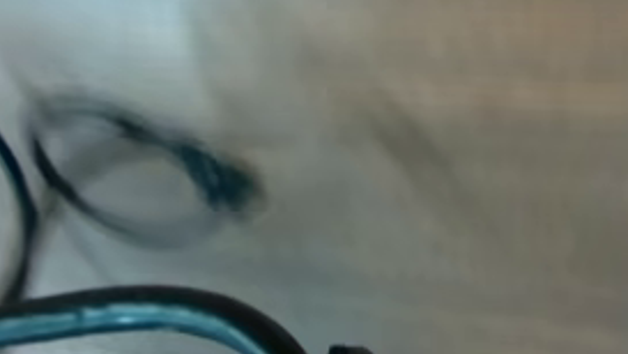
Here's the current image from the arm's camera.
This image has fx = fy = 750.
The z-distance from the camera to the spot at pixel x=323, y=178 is 32.2 cm.
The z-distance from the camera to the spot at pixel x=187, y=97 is 33.3 cm.
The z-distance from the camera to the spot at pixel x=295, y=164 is 32.4 cm.
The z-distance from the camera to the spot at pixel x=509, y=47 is 28.4 cm.
